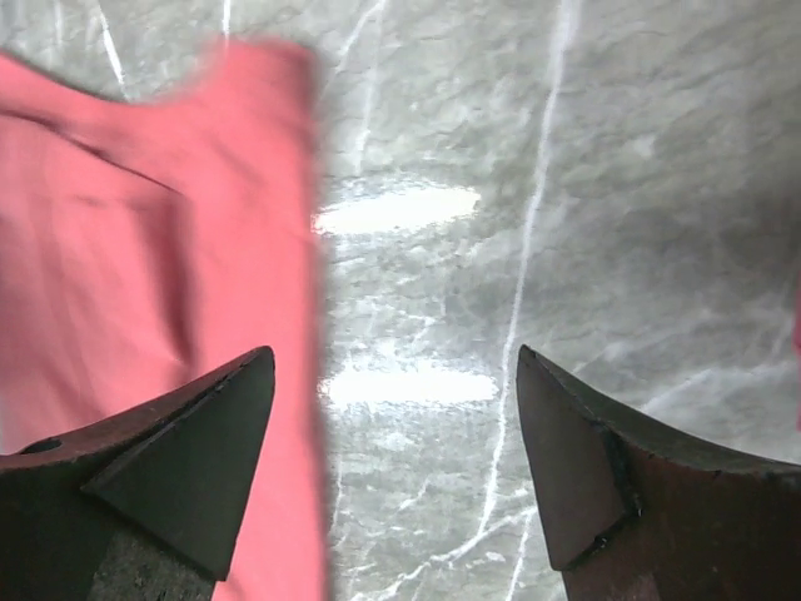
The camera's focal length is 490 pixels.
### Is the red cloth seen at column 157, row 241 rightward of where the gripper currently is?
no

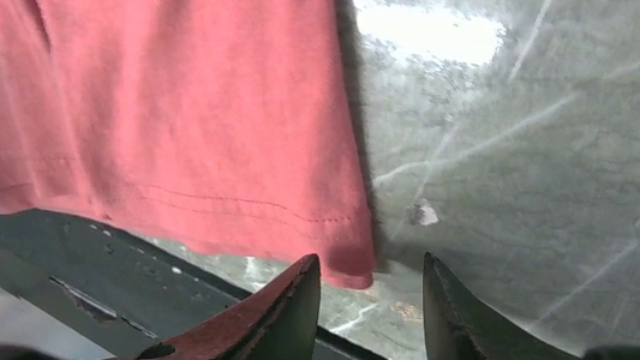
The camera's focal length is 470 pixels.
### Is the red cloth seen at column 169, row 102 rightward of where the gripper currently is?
no

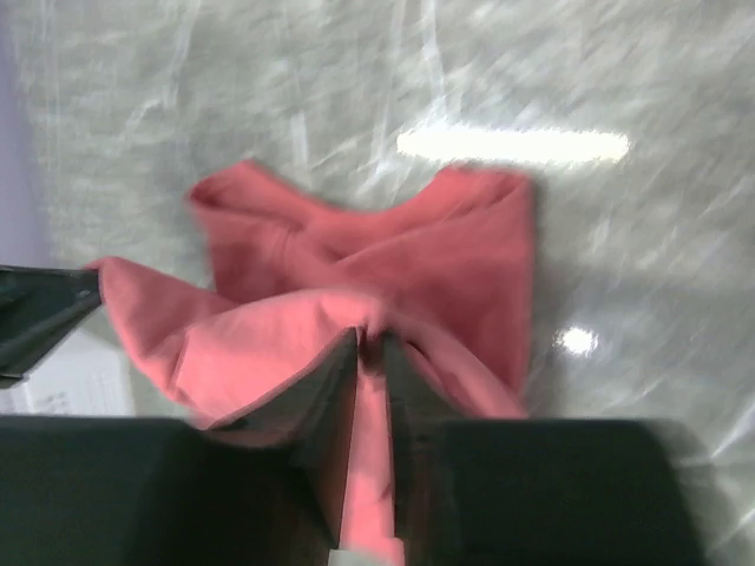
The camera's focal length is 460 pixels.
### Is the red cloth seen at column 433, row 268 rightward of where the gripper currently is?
yes

